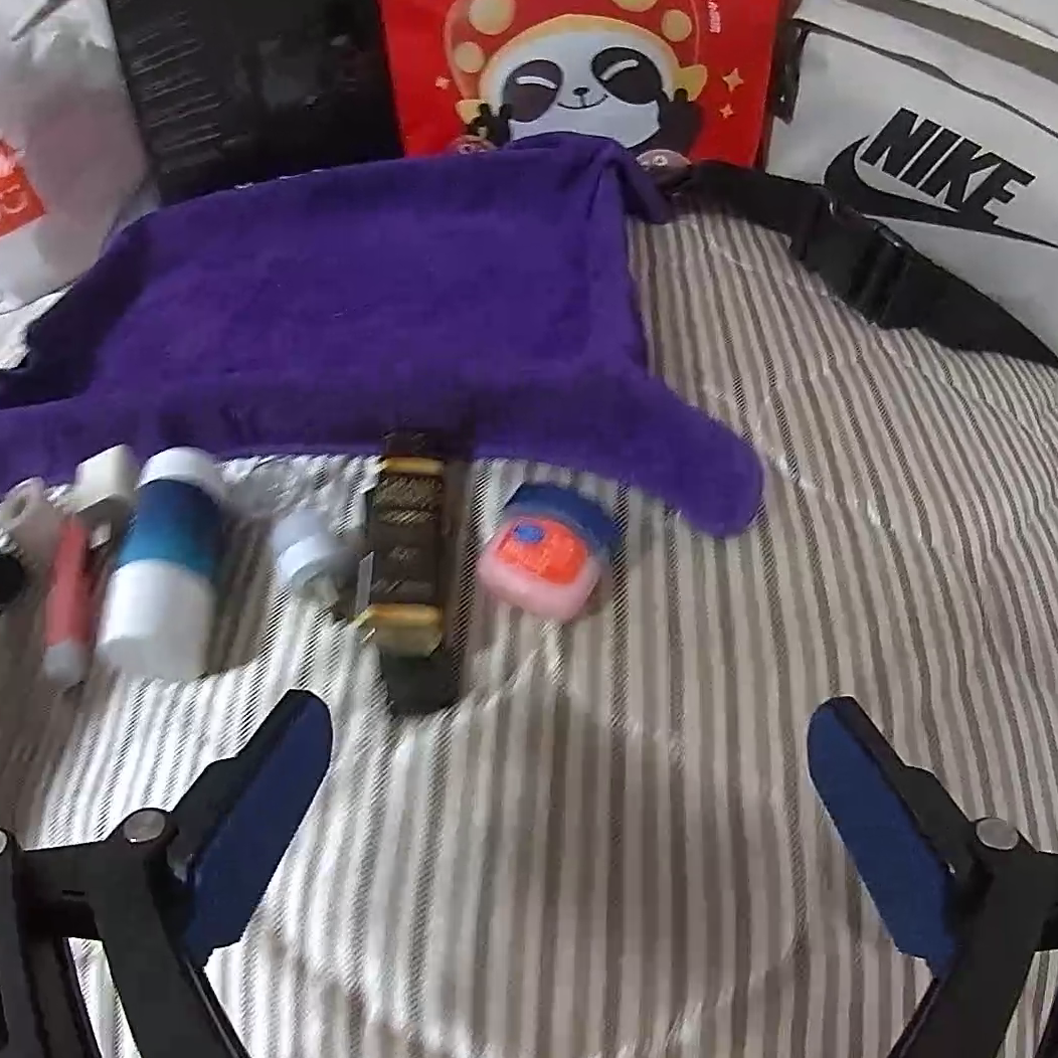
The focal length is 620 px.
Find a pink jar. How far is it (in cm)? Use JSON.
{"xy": [547, 554], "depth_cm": 17.4}
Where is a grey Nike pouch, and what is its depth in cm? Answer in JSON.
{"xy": [1022, 132], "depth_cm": 19.4}
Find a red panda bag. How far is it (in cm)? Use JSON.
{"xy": [620, 18], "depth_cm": 25.7}
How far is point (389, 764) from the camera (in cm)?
15.7
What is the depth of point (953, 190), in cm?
24.0
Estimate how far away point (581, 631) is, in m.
0.18
